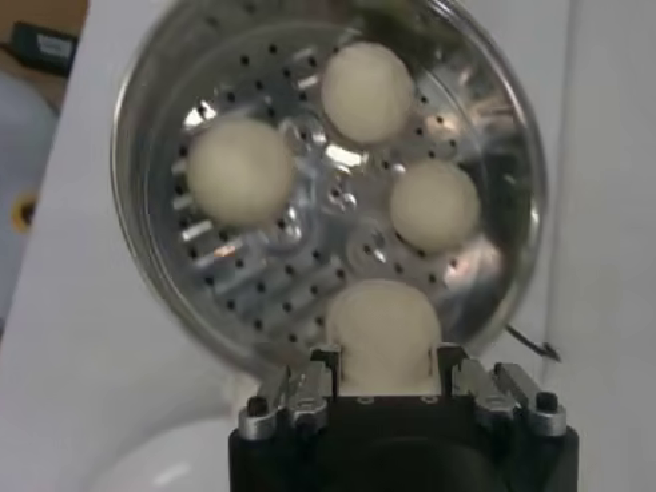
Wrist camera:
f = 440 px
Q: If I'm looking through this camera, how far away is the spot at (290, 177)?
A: 13 in
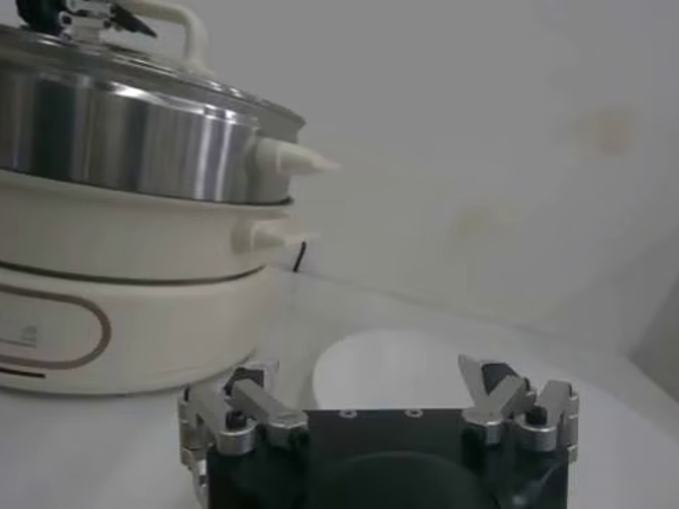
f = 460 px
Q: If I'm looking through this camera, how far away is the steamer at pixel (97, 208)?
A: 11 in
